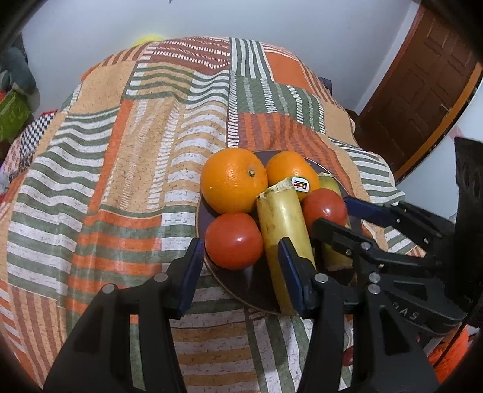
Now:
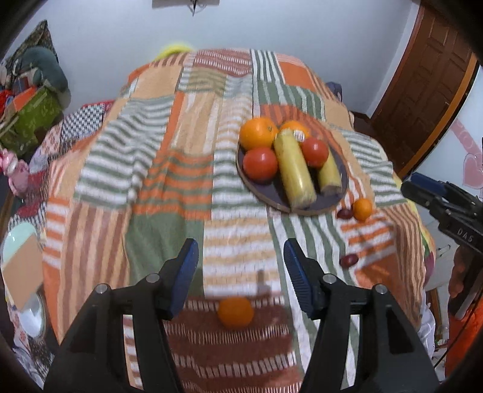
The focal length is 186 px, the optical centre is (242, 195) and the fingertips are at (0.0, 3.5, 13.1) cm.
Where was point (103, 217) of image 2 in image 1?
[41, 304]
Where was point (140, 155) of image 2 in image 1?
[66, 214]
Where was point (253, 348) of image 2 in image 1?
out of view
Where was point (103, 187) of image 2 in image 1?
[30, 265]
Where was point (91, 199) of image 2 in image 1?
[23, 284]
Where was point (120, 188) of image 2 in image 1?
[48, 268]
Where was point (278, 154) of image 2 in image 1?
[265, 230]
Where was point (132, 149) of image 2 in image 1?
[57, 202]
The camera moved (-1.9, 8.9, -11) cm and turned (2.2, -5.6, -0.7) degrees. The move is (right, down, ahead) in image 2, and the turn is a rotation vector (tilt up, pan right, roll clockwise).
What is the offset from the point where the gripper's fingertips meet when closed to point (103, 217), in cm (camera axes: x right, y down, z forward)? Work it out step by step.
Match in image 1: (41, 304)
Lens distortion: too large to triangulate
Estimated depth: about 20.1 cm
Right of the camera: about -19.0 cm
Down from the camera: about 3.0 cm
From the fingertips = (right, down, depth) - fingertips = (-19.0, 3.0, 20.1) - (0.0, 3.5, 13.1) = (-19.0, -0.5, 7.0) cm
Between the fingers? no
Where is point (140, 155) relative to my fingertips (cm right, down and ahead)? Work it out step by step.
Match in image 1: (66, 214)
Lens distortion: too large to triangulate
Estimated depth: about 25.8 cm
Right of the camera: about -16.1 cm
Down from the camera: about -6.3 cm
From the fingertips = (right, down, depth) - fingertips = (-16.1, -6.3, 25.8) - (0.0, 3.5, 13.1) = (-16.1, -9.8, 12.7) cm
Between the fingers? no
